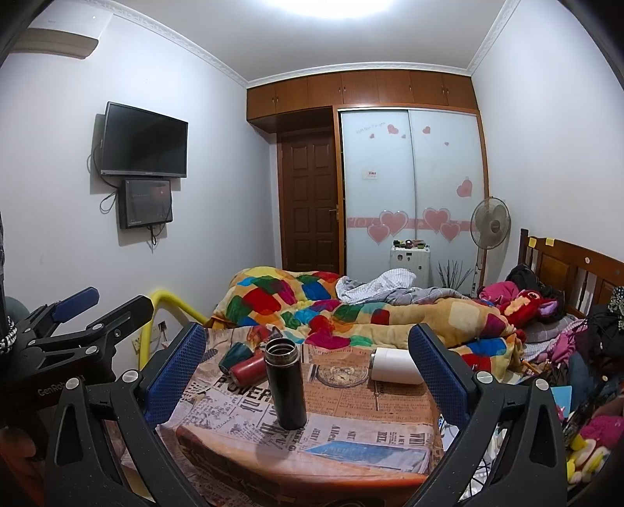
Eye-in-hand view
Distance of pixel 251,115 from the lens (m)? 2.41 m
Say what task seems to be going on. Handling bottles or cups on a table
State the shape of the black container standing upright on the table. It is a tall cylinder.
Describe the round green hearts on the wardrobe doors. The hearts on the wardrobe doors are pink, not green.
